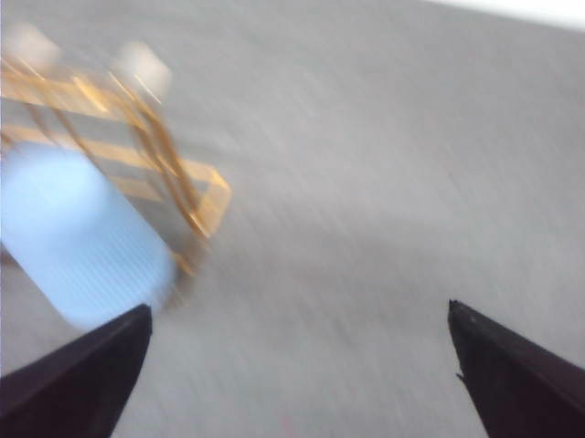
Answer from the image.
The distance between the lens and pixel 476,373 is 10 centimetres.
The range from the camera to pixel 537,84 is 46 centimetres.
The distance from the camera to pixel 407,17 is 51 centimetres.
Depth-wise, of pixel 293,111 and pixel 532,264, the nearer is pixel 532,264.
